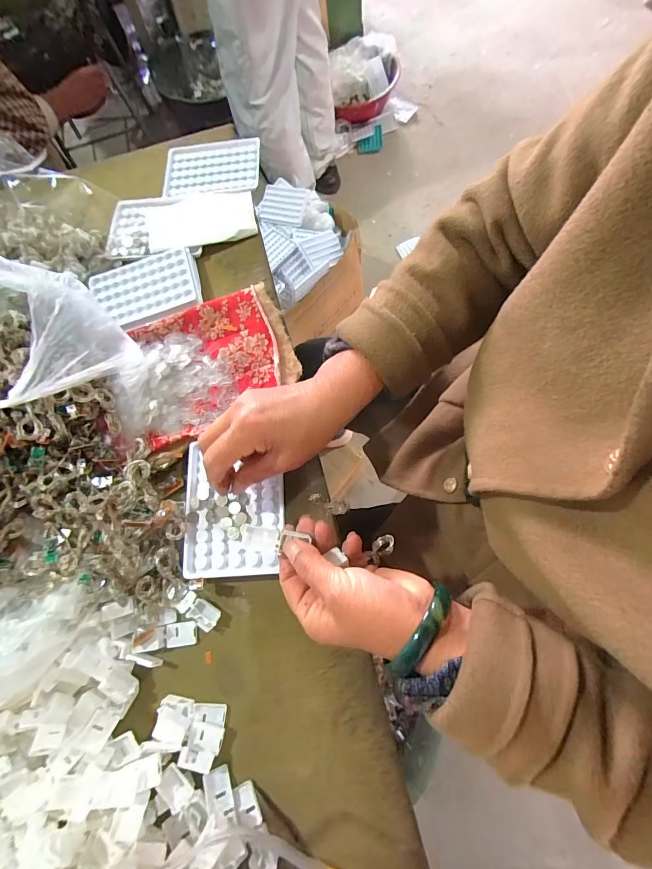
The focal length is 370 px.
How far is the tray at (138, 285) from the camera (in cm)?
43.7
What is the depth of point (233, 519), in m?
0.35
